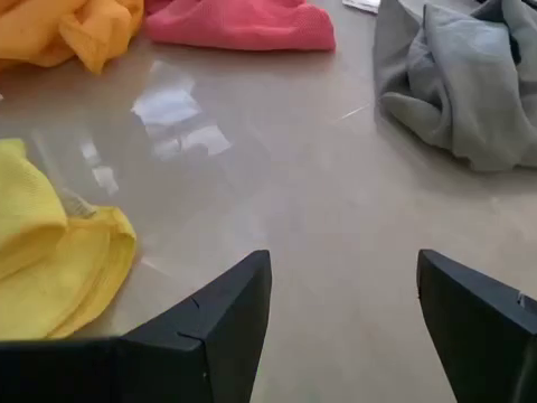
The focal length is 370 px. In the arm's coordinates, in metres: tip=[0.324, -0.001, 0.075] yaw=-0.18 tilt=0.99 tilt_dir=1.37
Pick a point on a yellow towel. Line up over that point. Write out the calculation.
Yellow towel: at (16, 234)
Spot straight below the gripper: (328, 344)
Error right in the image ≈ -0.148 m
Error up in the image ≈ 0.037 m
Image right, in the arm's axes = (cos(yaw), sin(yaw)) = (cos(-0.18), sin(-0.18)) = (0.984, -0.179)
Image up, in the arm's axes = (-sin(yaw), cos(yaw)) = (0.179, 0.984)
Move = error right × image right + error up × image up = -0.148 × (0.984, -0.179) + 0.037 × (0.179, 0.984) = (-0.139, 0.063) m
Target = tip + move = (0.324, -0.001) + (-0.139, 0.063) = (0.185, 0.062) m
Distance to move = √((-0.139)² + 0.063²) = 0.153 m
Lined up before moving (within 0.02 m)? 0.153 ≥ 0.02, so no
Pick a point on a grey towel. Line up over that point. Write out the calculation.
Grey towel: at (498, 91)
Spot straight below the gripper: (328, 344)
Error right in the image ≈ 0.106 m
Error up in the image ≈ 0.142 m
Image right, in the arm's axes = (cos(yaw), sin(yaw)) = (cos(-0.18), sin(-0.18)) = (0.984, -0.179)
Image up, in the arm's axes = (-sin(yaw), cos(yaw)) = (0.179, 0.984)
Move = error right × image right + error up × image up = 0.106 × (0.984, -0.179) + 0.142 × (0.179, 0.984) = (0.130, 0.121) m
Target = tip + move = (0.324, -0.001) + (0.130, 0.121) = (0.454, 0.120) m
Distance to move = √(0.130² + 0.121²) = 0.178 m
Lined up before moving (within 0.02 m)? 0.178 ≥ 0.02, so no
